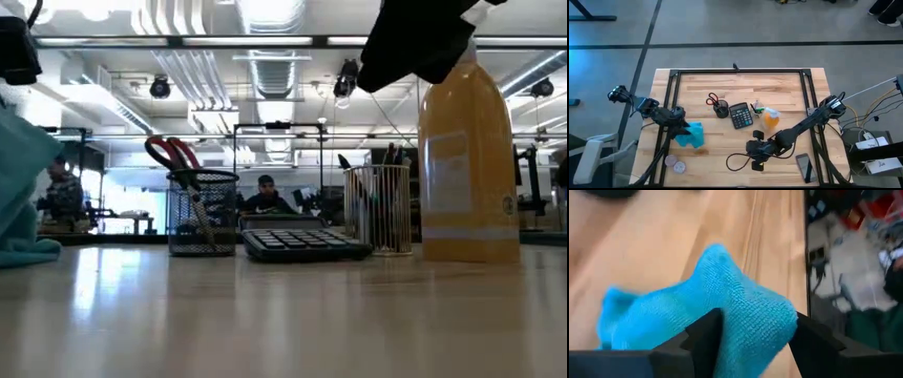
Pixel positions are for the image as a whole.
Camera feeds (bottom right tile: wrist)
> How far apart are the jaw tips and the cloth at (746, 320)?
0.024 m
